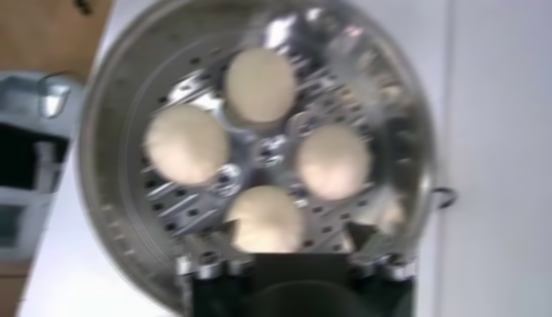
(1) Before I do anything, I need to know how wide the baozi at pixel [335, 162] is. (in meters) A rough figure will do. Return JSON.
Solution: {"answer_m": 0.07}
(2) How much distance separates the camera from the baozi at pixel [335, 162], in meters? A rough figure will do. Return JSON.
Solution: {"answer_m": 0.27}
